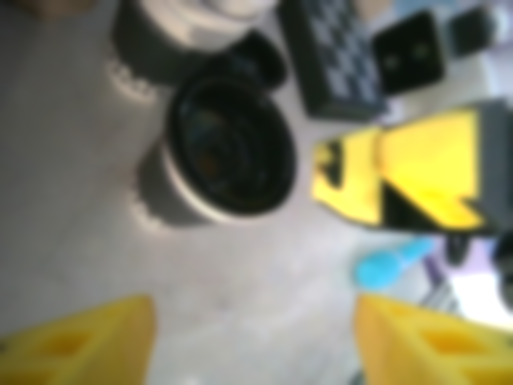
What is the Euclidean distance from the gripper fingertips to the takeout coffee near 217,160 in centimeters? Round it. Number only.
11

